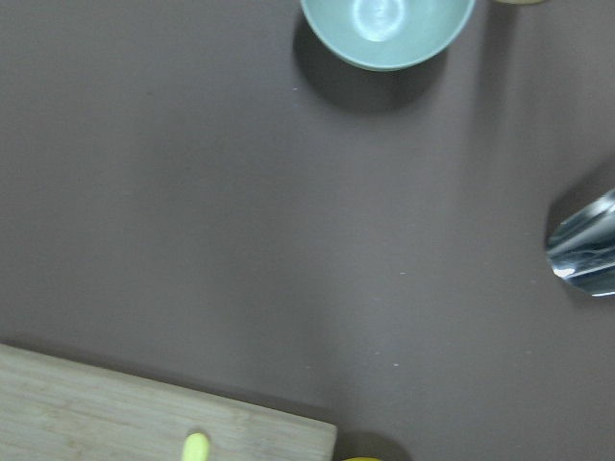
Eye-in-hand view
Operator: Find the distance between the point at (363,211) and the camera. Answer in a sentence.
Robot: The point at (363,211) sits about 39.8 centimetres away.
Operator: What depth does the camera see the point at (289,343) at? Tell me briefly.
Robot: Roughly 40.7 centimetres from the viewpoint.
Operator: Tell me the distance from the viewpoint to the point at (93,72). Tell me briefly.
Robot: Close to 40.5 centimetres.
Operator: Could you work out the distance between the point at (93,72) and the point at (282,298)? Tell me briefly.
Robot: Straight line: 26.9 centimetres.
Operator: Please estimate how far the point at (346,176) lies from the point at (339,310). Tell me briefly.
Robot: ~12.2 centimetres
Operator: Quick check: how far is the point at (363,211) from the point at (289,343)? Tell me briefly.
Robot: Best guess: 13.8 centimetres.
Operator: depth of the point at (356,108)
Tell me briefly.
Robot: Around 39.5 centimetres.
